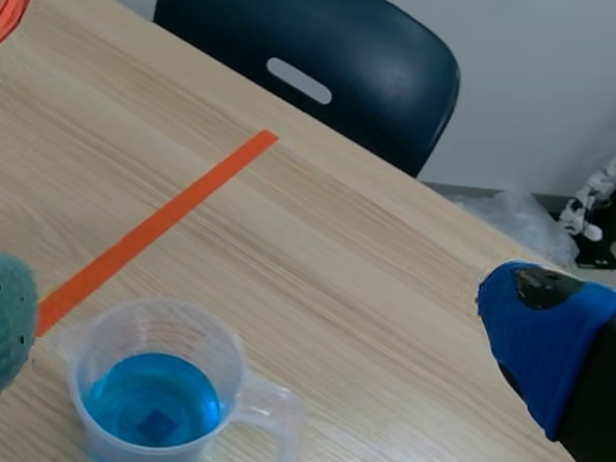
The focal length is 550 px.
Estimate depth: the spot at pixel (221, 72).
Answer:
Roughly 64.5 centimeters
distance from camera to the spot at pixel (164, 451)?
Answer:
Roughly 27.5 centimeters
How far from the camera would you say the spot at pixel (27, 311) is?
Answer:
Roughly 10.5 centimeters
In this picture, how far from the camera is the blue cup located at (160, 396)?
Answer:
Roughly 34.1 centimeters
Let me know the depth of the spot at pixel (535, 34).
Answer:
Roughly 134.4 centimeters
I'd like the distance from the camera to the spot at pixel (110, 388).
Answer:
Roughly 32.8 centimeters
